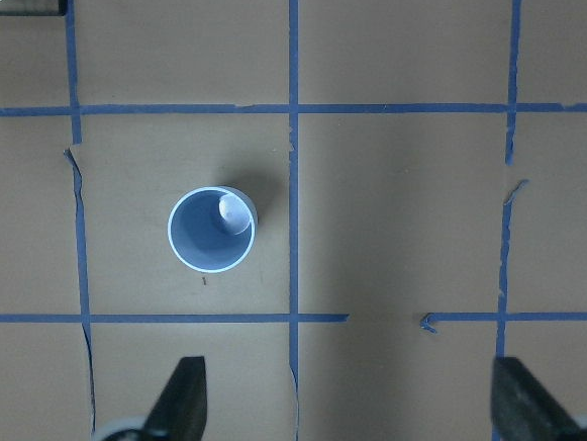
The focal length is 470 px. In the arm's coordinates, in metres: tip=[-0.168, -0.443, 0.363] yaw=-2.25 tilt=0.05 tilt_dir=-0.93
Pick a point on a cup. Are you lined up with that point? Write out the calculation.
Cup: at (212, 221)
Where the gripper would land: (318, 230)
Offset right in the image ~ -0.119 m
Offset up in the image ~ 0.014 m
Image right, in the arm's axes = (cos(yaw), sin(yaw)) = (cos(-2.25), sin(-2.25)) = (-0.628, -0.778)
Image up, in the arm's axes = (-sin(yaw), cos(yaw)) = (0.778, -0.628)
Move = offset right * image right + offset up * image up = -0.119 * (-0.628, -0.778) + 0.014 * (0.778, -0.628) = (0.086, 0.084) m
Goal = tip + move = (-0.168, -0.443) + (0.086, 0.084) = (-0.082, -0.359) m
Distance to move = sqrt(0.086**2 + 0.084**2) = 0.120 m
Lined up (within 0.02 m)? 0.120 >= 0.02, so no
